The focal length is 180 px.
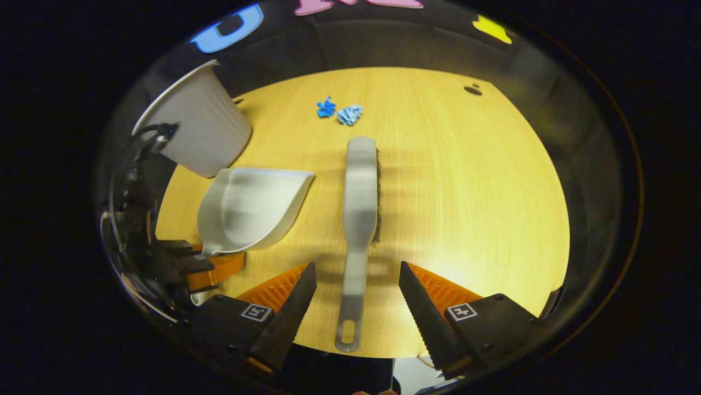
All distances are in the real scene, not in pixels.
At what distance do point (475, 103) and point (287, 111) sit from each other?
0.437 metres

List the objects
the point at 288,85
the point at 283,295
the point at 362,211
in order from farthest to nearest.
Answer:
the point at 288,85 → the point at 362,211 → the point at 283,295

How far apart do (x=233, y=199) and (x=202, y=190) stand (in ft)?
0.476

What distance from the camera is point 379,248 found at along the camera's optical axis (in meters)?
0.195

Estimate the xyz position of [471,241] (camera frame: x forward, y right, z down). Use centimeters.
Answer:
(17.7, 15.1, 5.7)

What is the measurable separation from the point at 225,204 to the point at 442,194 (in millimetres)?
332

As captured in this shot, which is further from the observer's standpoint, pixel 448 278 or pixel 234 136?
pixel 234 136

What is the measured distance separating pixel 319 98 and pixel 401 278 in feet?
1.330

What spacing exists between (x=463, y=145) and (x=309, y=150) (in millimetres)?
252

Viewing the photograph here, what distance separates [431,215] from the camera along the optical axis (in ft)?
0.652

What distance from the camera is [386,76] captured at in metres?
0.334

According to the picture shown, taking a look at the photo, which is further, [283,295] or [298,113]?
[298,113]

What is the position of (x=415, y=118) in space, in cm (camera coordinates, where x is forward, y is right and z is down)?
(26.1, 11.3, -16.5)

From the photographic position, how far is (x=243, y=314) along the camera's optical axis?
5.8 centimetres

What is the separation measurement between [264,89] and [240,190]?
0.459 m

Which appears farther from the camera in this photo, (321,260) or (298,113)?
(298,113)

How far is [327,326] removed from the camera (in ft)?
0.541

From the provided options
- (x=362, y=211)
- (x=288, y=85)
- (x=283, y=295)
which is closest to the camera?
(x=283, y=295)

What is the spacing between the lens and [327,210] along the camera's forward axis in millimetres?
222

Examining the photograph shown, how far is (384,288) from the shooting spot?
176 mm

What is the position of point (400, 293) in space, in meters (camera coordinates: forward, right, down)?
(0.171, 0.056, 0.120)

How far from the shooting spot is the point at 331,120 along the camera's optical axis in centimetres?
28.5

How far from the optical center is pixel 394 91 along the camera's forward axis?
0.300m
